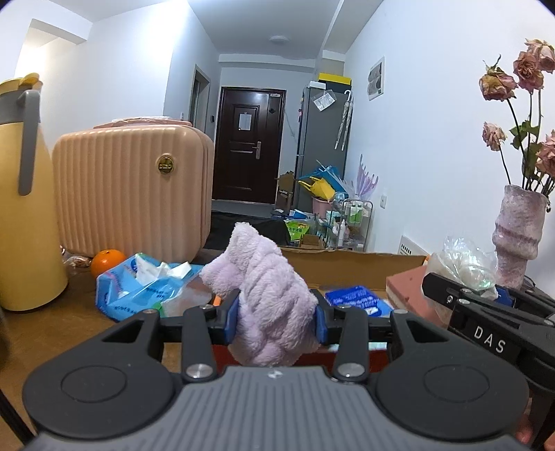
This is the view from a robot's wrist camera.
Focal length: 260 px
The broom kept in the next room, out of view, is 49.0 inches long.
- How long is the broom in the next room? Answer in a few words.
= 49.0 inches
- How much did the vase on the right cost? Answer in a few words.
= Can't tell from the photo.
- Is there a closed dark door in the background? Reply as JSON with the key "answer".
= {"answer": "yes"}
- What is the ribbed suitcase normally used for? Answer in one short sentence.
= It is used for carrying clothes and belongings when travelling.
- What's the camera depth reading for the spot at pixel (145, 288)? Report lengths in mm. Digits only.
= 262
